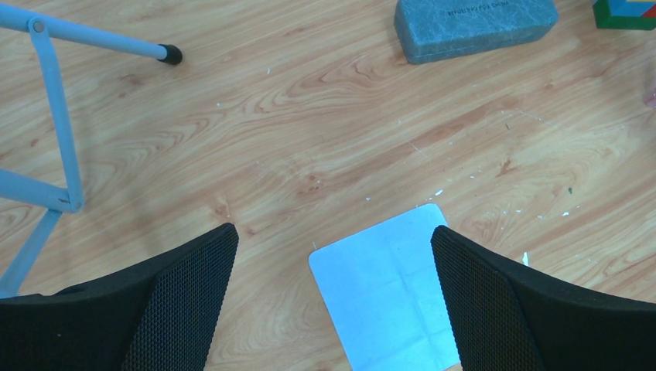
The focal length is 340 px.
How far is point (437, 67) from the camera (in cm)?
36.3
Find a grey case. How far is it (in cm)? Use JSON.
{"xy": [447, 28], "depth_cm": 33.5}
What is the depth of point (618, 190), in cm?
33.1
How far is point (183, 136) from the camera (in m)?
0.339
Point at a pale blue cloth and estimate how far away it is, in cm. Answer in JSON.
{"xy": [374, 272], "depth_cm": 30.8}
